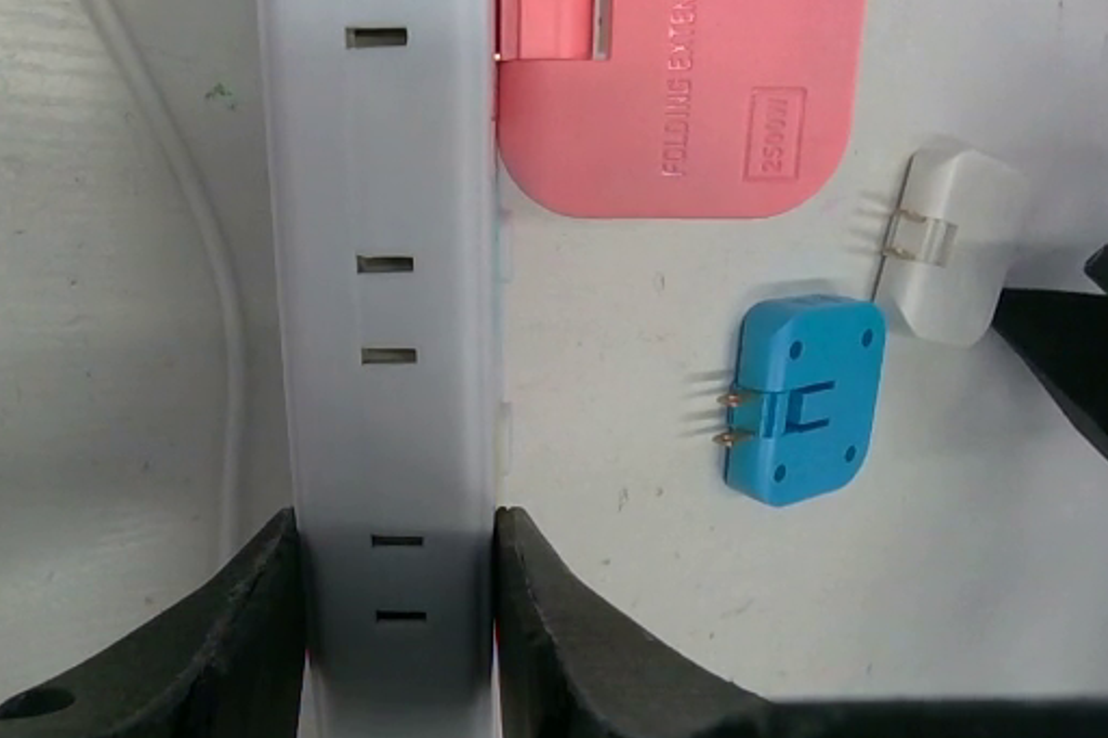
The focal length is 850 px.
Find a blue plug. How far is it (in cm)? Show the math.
Pixel: (801, 403)
Opposite edges: (784, 505), (814, 297)
Size in the image = sqrt((814 - 784)^2 + (505 - 297)^2) = 210 px
Actual size: about 6.6 cm
Distance = focal length * actual size / size in the image = 850 * 6.6 / 210 = 26.7 cm
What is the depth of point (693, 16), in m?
0.127
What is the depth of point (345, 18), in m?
0.104
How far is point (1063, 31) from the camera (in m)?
0.314
